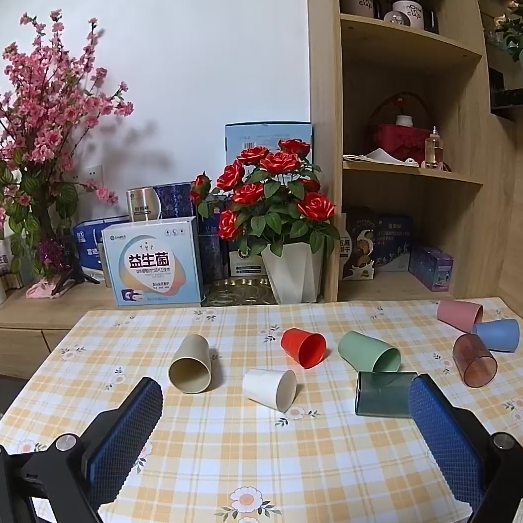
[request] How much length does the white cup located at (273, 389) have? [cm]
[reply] It's 8.2 centimetres long.
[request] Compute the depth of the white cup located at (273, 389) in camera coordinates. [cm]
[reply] About 41.9 centimetres from the camera.
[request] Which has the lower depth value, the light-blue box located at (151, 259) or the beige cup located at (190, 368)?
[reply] The beige cup is nearer.
